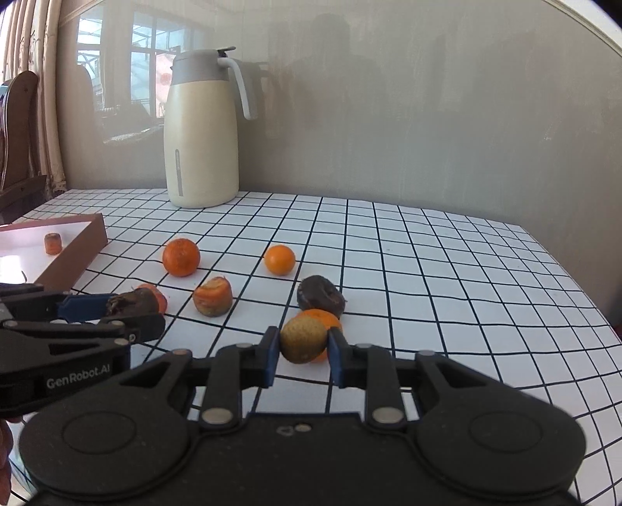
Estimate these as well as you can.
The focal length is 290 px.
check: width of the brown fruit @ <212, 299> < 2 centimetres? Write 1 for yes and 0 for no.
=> 0
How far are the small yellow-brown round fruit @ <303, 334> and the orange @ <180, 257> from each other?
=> approx. 19.3 centimetres
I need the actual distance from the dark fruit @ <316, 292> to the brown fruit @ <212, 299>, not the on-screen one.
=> approx. 8.6 centimetres
